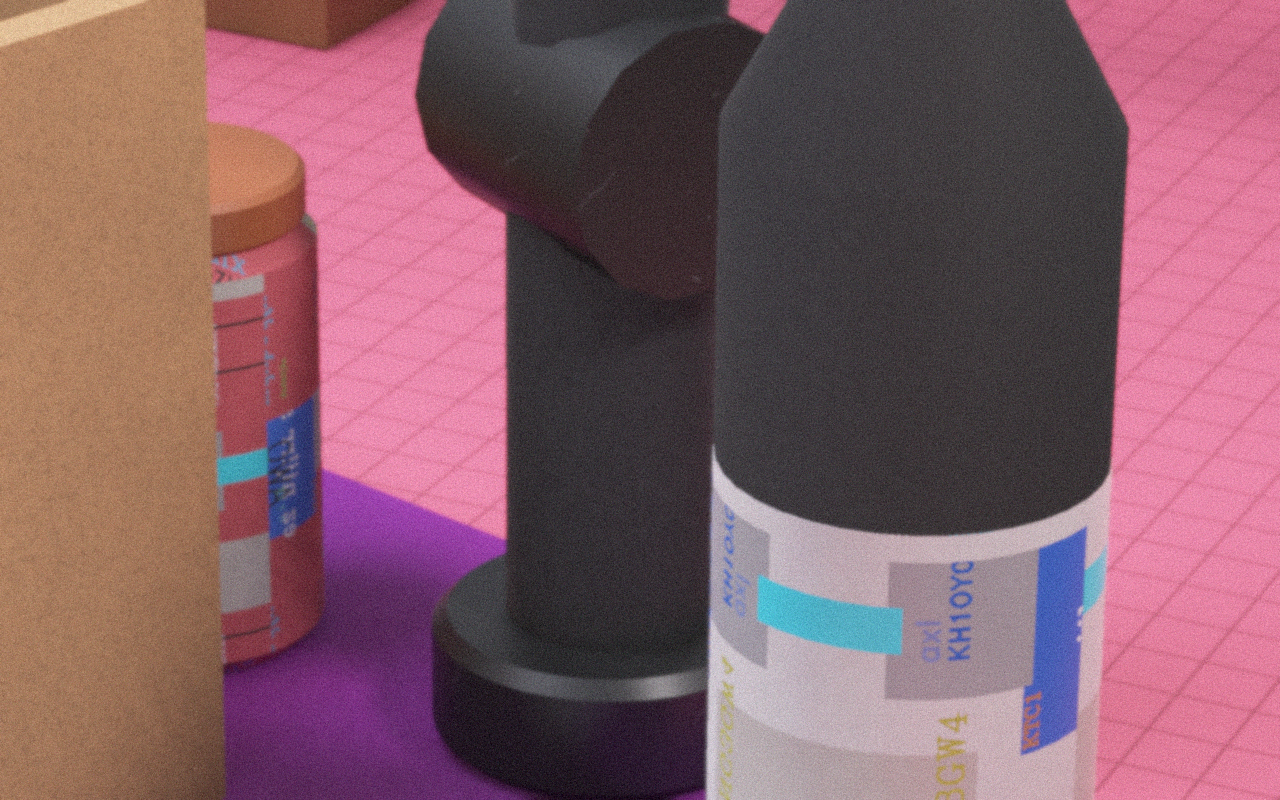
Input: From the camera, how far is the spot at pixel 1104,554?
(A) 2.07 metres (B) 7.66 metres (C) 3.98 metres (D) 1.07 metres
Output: D
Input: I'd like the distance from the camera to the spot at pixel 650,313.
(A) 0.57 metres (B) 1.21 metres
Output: B
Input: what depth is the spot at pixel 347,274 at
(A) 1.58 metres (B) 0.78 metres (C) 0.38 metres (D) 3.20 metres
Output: A
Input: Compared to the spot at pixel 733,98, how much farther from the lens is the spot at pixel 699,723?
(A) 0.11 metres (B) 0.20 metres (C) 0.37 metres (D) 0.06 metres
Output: B
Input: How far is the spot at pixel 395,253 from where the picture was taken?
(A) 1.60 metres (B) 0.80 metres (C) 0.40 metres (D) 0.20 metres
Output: A
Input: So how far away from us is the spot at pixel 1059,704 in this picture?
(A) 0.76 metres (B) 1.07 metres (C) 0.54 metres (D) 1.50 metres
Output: B
